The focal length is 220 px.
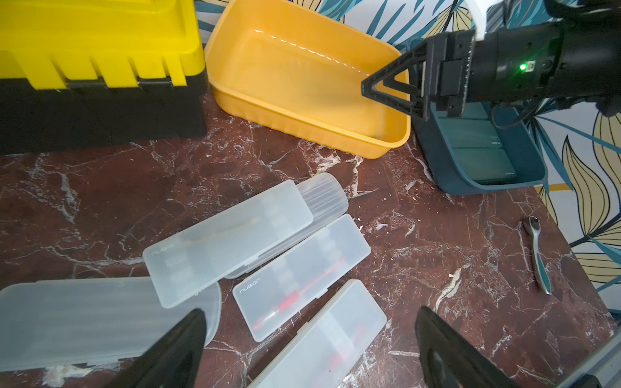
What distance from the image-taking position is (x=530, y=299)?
41.0 cm

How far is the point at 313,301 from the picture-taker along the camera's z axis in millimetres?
311

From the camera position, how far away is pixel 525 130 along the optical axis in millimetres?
470

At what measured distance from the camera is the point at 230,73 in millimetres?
403

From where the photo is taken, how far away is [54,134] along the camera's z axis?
26.2cm

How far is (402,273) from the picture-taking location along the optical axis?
361mm

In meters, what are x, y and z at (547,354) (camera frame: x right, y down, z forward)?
(0.415, 0.264, 0.378)

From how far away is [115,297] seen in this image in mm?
243

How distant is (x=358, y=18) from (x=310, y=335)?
0.611 metres

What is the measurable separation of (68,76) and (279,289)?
0.956ft

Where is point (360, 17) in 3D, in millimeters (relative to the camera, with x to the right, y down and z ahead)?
(120, -385, 509)

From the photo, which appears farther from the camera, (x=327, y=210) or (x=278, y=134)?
(x=278, y=134)

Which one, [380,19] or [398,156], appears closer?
[398,156]

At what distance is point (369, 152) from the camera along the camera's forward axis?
387 millimetres

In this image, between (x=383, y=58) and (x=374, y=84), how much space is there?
0.944 ft

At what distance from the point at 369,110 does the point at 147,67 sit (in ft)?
1.264

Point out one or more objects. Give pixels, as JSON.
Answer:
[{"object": "teal bin", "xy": [486, 184]}]
